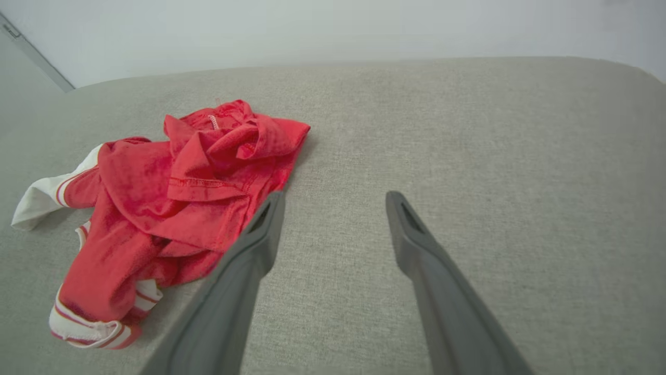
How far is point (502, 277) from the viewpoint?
0.177 meters

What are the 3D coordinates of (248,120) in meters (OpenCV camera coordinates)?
(-0.077, -0.058, 0.231)

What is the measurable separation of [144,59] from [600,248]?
0.948 metres

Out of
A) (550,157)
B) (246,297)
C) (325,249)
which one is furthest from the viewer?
(550,157)

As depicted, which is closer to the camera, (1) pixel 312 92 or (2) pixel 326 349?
(2) pixel 326 349

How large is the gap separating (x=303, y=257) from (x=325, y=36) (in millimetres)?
513

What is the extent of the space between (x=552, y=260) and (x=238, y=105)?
336 mm

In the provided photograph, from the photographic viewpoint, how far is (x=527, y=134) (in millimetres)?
255

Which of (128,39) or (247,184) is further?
(128,39)

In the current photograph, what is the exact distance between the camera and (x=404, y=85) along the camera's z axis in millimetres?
333

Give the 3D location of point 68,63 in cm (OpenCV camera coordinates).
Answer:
(-80.2, -36.4, 72.2)

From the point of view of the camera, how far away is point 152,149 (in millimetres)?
228

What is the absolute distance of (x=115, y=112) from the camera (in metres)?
0.397

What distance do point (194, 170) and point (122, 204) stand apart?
0.059 meters

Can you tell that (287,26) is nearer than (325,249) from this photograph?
No

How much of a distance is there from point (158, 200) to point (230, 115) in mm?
127

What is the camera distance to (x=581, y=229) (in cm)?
19.0

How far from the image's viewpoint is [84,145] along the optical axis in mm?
351

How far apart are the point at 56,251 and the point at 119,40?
2.134 feet

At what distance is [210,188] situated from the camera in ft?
0.672

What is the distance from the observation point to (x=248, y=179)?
0.741 feet

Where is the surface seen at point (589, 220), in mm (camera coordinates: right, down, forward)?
(206, 29, 194)

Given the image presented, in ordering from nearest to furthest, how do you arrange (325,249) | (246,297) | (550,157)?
(246,297) < (325,249) < (550,157)
